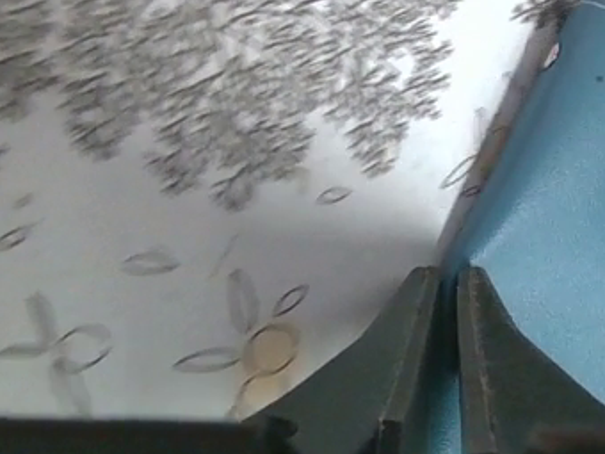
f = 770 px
Question: Compared with point [2, 203], is point [529, 98] closer to the camera?
A: Yes B: No
Answer: B

Question: Please report the distance between the lens and point [153, 57].
A: 11.4 cm B: 17.2 cm
Answer: A

Question: From the camera, how far is point [137, 367]?
A: 3.7 cm B: 12.6 cm C: 5.6 cm D: 8.4 cm
Answer: B

Question: Tell me how far it is between point [260, 50] and point [529, 98].
A: 5.8 cm B: 25.9 cm C: 12.2 cm D: 55.0 cm
Answer: A

Question: From the camera, how far is point [276, 298]?
A: 13.5 cm B: 31.7 cm C: 20.7 cm D: 8.8 cm
Answer: A

Question: Compute the depth of point [251, 0] in camera coordinates.
A: 19.0 cm B: 11.9 cm
Answer: B

Question: Not the pixel distance, the real one: how far is point [153, 57] from point [137, 367]?
A: 1.1 cm B: 2.3 cm C: 0.5 cm D: 4.7 cm
Answer: D

Question: Could you estimate how far point [260, 50] is from the camera?
A: 12.2 cm B: 1.8 cm C: 3.4 cm D: 6.4 cm
Answer: A

